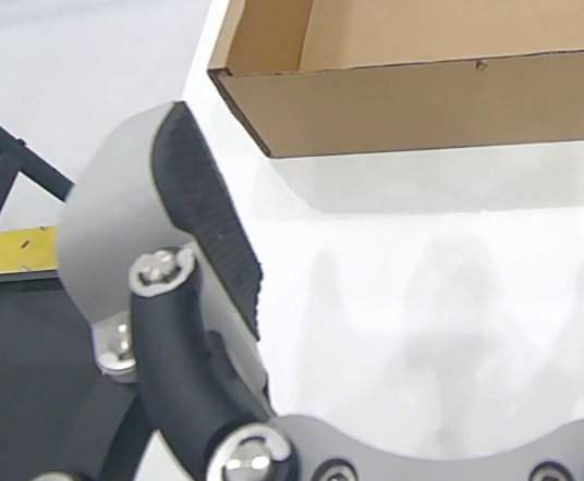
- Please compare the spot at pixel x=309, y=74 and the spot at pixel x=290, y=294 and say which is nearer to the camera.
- The spot at pixel x=309, y=74
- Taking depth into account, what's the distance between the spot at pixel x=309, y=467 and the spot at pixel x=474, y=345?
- 155mm
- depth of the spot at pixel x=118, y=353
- 100mm
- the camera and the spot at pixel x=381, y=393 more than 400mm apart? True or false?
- False
